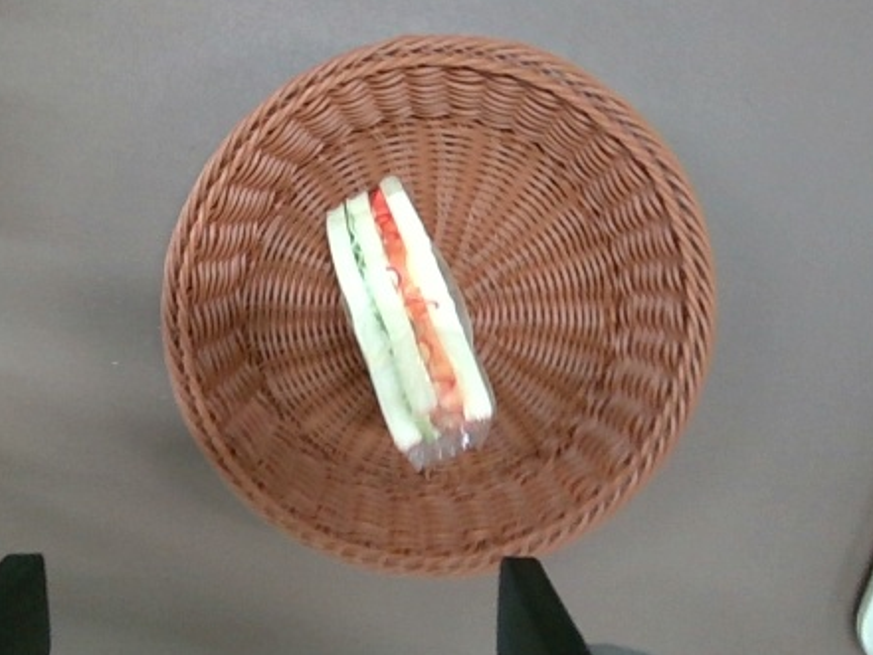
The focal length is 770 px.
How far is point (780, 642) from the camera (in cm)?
49.7
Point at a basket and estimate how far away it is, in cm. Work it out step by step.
Position in the image: (254, 173)
Edge pixels: (163, 304), (713, 304)
Span in pixels = 713 − 163 = 550 px
Real span ≈ 29.0 cm
Depth = focal length × real span / span in pixels = 770 × 29.0 / 550 = 40.6 cm
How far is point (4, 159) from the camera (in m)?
0.45
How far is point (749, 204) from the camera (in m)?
0.45
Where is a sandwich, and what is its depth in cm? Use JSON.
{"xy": [410, 321], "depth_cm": 36.9}
